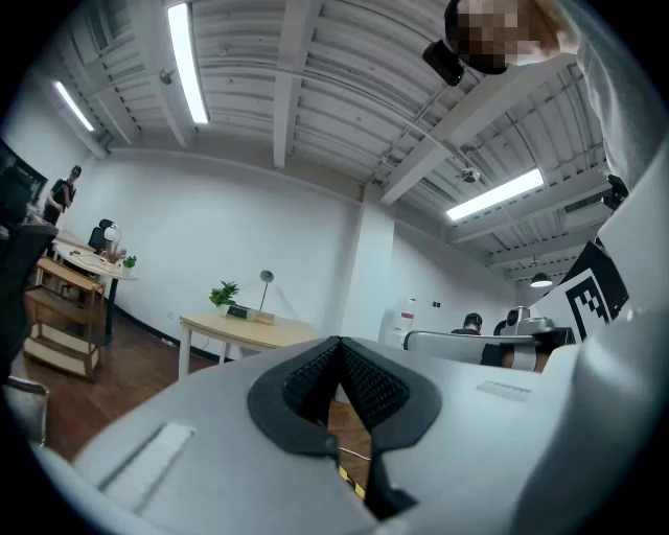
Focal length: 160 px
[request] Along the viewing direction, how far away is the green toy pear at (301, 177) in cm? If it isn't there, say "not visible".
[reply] not visible
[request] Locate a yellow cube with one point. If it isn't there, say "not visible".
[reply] not visible
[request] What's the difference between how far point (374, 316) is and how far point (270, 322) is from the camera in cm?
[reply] 59 cm
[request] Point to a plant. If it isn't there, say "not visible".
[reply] (222, 296)
